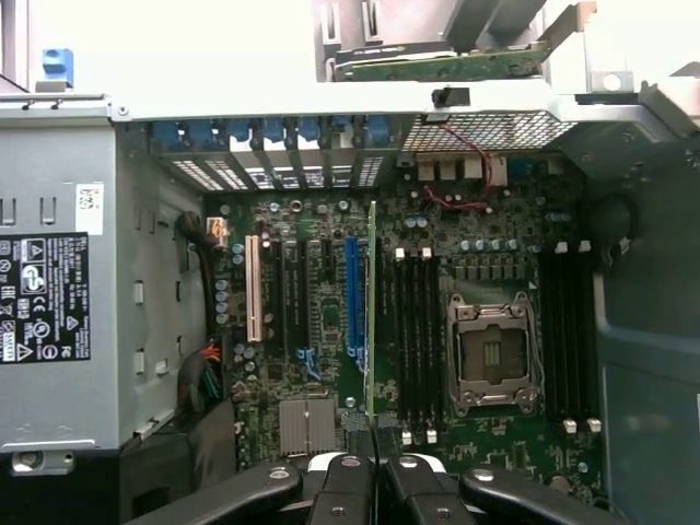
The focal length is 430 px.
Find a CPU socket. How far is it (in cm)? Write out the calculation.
Location: (492, 358)
Edge pixels: (490, 306), (495, 405)
Span in the image = √((495 - 490)² + (405 - 306)²) = 99 px
Physical span ≈ 8.3 cm
Depth = focal length · physical span / span in the image = 430 · 8.3 / 99 = 36.1 cm
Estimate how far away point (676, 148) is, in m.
0.249
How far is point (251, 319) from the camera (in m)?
0.344
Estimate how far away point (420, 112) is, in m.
0.220
